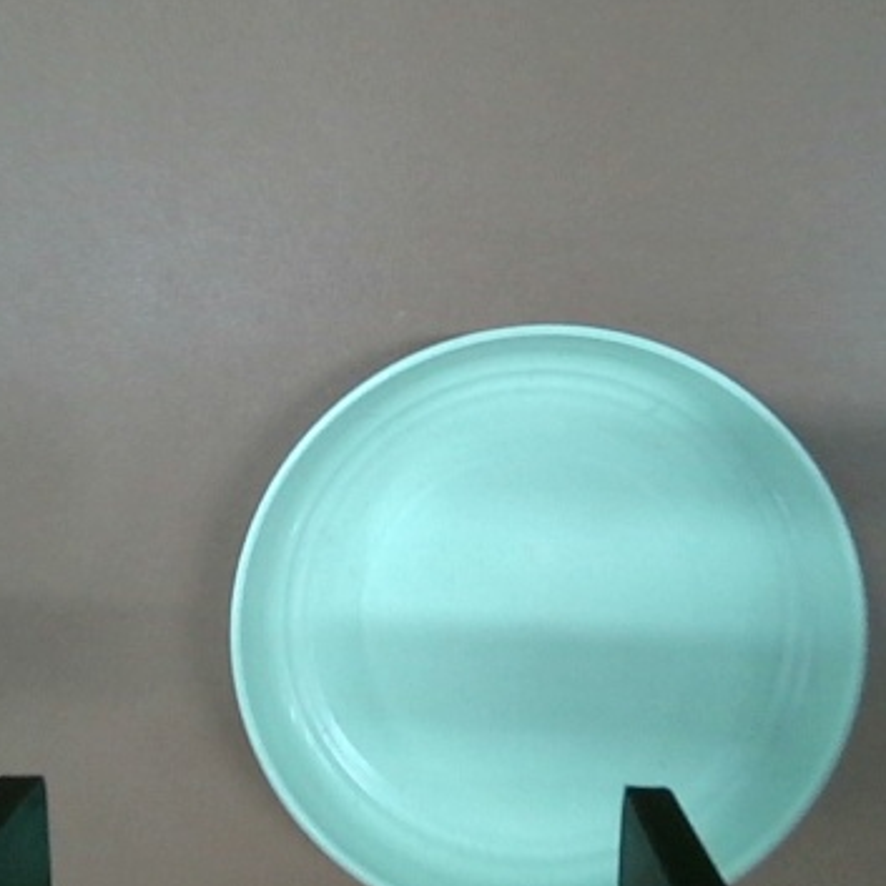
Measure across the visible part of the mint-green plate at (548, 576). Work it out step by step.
Actual span ≈ 19.6 cm
Edges: (259, 754), (834, 502)
Span in pixels = √((834 − 259)² + (754 − 502)²) = 628 px
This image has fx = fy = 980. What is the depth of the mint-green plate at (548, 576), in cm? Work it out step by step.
Distance from the camera = focal length × actual span / span in pixels = 980 × 19.6 / 628 = 30.6 cm
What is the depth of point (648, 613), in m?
0.324
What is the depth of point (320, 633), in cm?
32.7
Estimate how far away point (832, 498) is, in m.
0.294
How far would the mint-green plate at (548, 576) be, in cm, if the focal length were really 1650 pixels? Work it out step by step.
Distance from the camera = focal length × actual span / span in pixels = 1650 × 19.6 / 628 = 51.5 cm
